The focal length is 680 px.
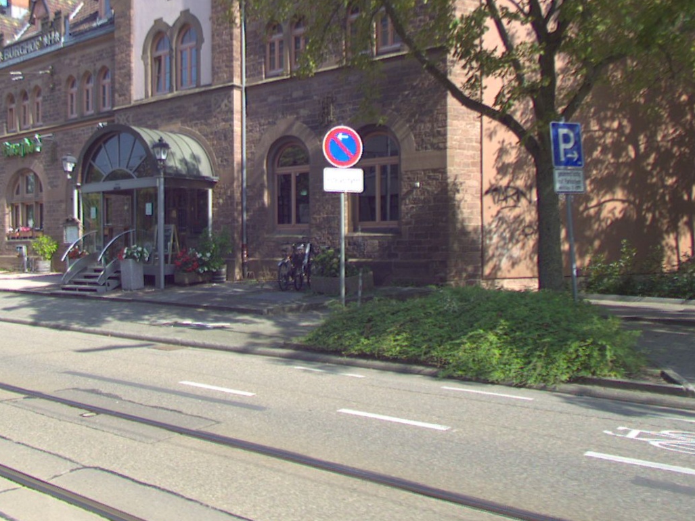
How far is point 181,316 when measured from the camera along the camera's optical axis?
13315 millimetres

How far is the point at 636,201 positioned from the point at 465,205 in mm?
5451

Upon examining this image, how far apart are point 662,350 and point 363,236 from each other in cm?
909

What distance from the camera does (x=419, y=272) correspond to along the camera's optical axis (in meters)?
15.7

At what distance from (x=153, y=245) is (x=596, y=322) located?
14.4m

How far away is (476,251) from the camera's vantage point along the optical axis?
15789mm

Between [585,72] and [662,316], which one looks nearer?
[585,72]

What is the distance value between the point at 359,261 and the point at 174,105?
24.2 feet

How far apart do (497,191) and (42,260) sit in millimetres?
15670

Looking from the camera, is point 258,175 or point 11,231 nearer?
point 258,175

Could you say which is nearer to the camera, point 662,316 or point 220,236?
point 662,316

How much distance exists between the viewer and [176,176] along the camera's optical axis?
55.3ft

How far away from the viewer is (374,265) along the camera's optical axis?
16244 mm

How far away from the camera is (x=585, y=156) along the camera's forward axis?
386 inches

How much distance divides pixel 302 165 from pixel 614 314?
43.1 feet

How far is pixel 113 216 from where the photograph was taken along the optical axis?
2128cm

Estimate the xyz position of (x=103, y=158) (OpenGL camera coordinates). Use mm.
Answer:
(-7043, 2875, -18667)

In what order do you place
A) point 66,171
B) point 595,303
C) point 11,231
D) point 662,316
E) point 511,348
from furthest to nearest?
point 11,231 > point 66,171 > point 662,316 > point 595,303 > point 511,348

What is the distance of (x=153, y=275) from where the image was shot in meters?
16.9

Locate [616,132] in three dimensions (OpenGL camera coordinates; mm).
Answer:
(6541, 3097, -18131)

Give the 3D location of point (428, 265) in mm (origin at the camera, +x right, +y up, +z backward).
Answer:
(1738, -108, -15604)

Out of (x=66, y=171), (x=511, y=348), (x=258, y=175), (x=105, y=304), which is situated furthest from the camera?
(x=66, y=171)

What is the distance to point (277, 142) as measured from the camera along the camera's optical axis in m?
17.8
